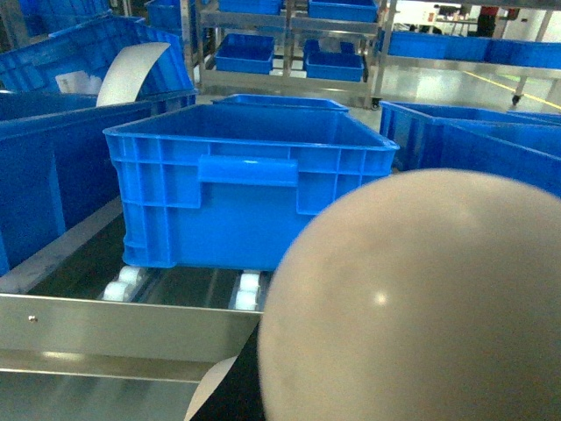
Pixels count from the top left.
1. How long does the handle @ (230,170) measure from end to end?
Looks like 10.1 cm.
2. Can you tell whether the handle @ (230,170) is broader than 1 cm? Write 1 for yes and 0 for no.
1
